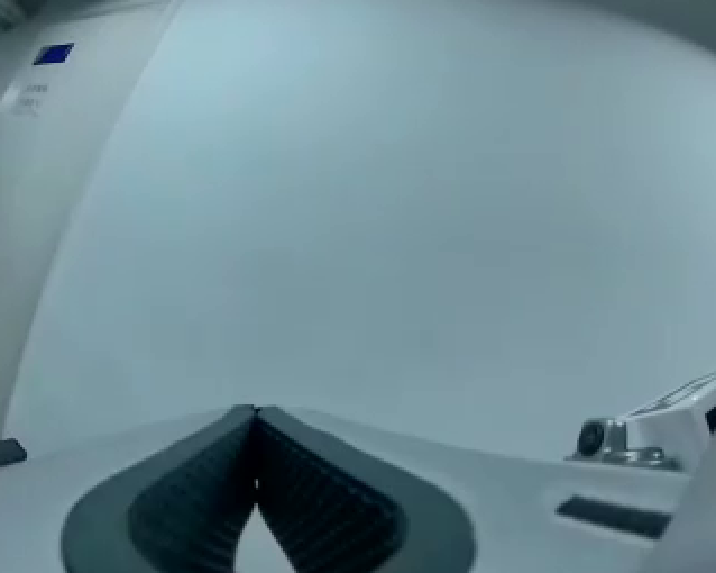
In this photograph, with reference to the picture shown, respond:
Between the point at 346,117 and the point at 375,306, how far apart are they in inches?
20.11

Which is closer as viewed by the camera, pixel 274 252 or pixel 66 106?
pixel 274 252

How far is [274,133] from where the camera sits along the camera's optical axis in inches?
34.40

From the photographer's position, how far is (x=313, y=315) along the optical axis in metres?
0.808

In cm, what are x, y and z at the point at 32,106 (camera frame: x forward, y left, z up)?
(96.9, 148.9, 84.6)

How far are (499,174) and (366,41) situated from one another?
558 mm

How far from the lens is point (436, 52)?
88.4cm

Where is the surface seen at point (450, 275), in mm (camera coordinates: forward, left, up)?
(806, -212, 24)

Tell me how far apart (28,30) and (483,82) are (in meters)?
2.662

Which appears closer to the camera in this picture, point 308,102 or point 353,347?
point 353,347

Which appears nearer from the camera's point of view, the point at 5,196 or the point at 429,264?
the point at 429,264

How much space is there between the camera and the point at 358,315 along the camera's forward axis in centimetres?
80.4

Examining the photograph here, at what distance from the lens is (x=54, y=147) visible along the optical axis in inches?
36.32

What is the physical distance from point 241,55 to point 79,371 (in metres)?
1.174

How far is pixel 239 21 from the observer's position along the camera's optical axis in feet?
3.103

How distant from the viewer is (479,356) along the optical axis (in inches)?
30.83

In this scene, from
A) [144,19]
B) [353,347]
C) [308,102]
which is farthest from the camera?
[144,19]

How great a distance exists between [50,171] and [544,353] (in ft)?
5.604

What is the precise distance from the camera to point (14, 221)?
0.888 m

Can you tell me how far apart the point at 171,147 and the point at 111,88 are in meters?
0.499

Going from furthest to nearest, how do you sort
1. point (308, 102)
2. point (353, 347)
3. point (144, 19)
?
1. point (144, 19)
2. point (308, 102)
3. point (353, 347)

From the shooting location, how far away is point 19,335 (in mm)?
824

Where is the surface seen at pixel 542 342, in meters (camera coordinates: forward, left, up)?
(0.780, -0.421, -0.131)
